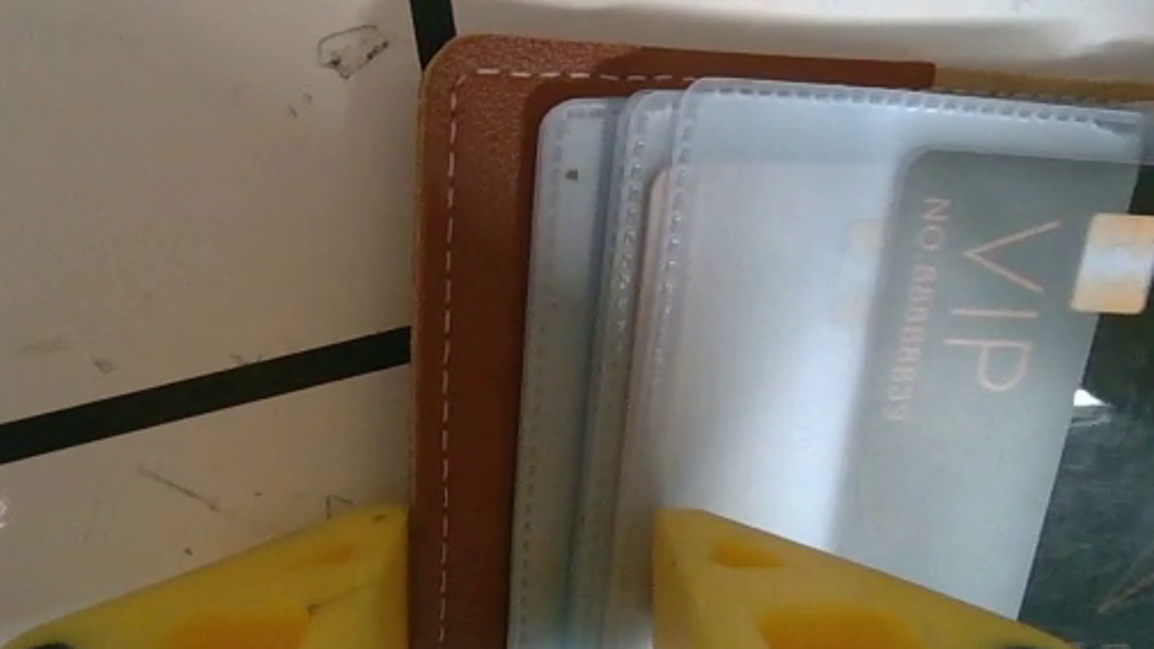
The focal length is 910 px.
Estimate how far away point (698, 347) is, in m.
0.089
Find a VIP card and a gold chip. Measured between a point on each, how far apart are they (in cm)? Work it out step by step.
VIP card: at (994, 354), depth ≈ 9.8 cm
Gold chip: at (1116, 257), depth ≈ 9.8 cm
Difference in the image plane ≈ 1.7 cm
Depth difference = 9.8 - 9.8 = 0.0 cm
Straight-line distance = √(difference in the image plane² + depth difference²) = √(1.7² + 0.0²) = 1.7 cm
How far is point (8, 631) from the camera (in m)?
0.088
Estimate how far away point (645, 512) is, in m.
0.091
